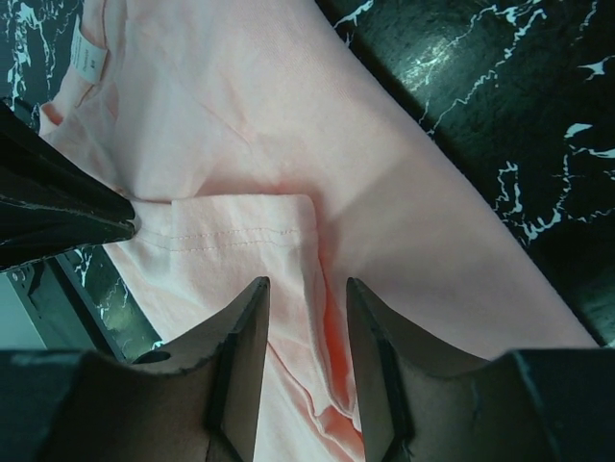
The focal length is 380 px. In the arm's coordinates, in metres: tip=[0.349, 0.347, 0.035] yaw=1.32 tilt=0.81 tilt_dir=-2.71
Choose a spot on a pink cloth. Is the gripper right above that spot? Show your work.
Pink cloth: pixel (263, 158)
Where the gripper would land: (314, 279)
Error right in the picture ≈ -0.029 m
Error up in the picture ≈ 0.047 m
Picture right, in the arm's axes = (cos(yaw), sin(yaw)) = (cos(1.32), sin(1.32)) = (0.248, 0.969)
Picture up, in the arm's axes = (-sin(yaw), cos(yaw)) = (-0.969, 0.248)
Move = error right × picture right + error up × picture up = -0.029 × (0.248, 0.969) + 0.047 × (-0.969, 0.248) = (-0.053, -0.016) m
Target = tip + move = (0.349, 0.347) + (-0.053, -0.016) = (0.296, 0.331) m
Length of the move = √((-0.053)² + (-0.016)²) = 0.055 m
Lined up (within 0.02 m)? 0.055 ≥ 0.02, so no
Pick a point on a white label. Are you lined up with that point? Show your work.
White label: pixel (88, 57)
Where the gripper would land: (314, 279)
Error right in the picture ≈ -0.168 m
Error up in the picture ≈ 0.103 m
Picture right, in the arm's axes = (cos(yaw), sin(yaw)) = (cos(1.32), sin(1.32)) = (0.248, 0.969)
Picture up, in the arm's axes = (-sin(yaw), cos(yaw)) = (-0.969, 0.248)
Move = error right × picture right + error up × picture up = -0.168 × (0.248, 0.969) + 0.103 × (-0.969, 0.248) = (-0.141, -0.137) m
Target = tip + move = (0.349, 0.347) + (-0.141, -0.137) = (0.208, 0.210) m
Length of the move = √((-0.141)² + (-0.137)²) = 0.197 m
Lined up (within 0.02 m)? 0.197 ≥ 0.02, so no
